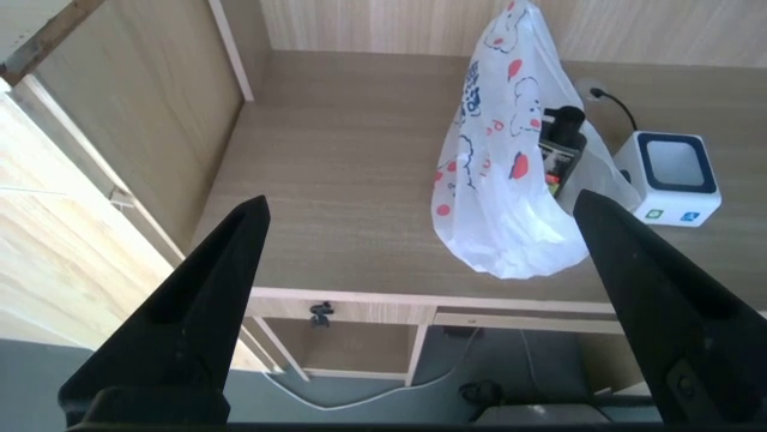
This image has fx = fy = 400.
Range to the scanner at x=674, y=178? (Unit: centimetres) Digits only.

50.0

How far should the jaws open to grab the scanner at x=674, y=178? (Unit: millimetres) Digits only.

105

